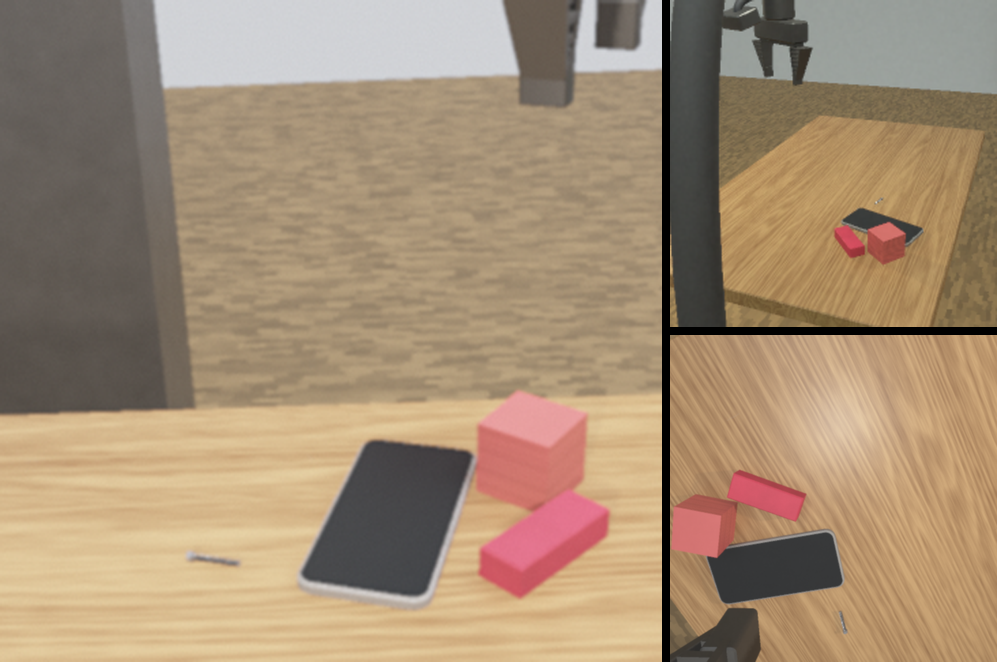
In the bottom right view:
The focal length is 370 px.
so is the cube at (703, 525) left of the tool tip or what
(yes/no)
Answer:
yes
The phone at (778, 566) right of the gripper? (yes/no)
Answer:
no
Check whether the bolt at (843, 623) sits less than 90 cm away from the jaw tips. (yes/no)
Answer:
yes
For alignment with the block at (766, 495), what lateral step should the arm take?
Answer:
4.8 in to the left
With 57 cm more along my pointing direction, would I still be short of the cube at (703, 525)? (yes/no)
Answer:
no
